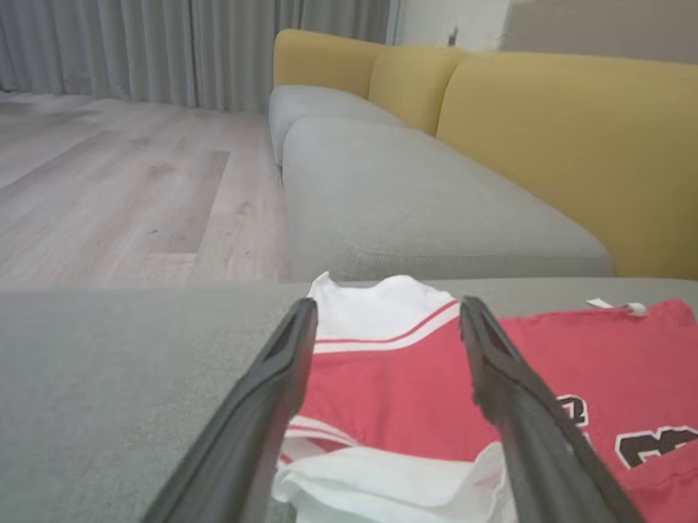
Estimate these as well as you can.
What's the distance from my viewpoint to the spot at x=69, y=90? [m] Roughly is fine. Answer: around 3.10 m
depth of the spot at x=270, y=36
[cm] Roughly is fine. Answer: around 313 cm
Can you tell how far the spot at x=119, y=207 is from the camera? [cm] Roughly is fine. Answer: around 135 cm
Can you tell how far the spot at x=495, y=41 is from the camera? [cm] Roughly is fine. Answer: around 165 cm
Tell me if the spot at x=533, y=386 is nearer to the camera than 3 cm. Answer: no
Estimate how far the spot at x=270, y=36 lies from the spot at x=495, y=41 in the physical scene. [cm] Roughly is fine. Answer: around 214 cm
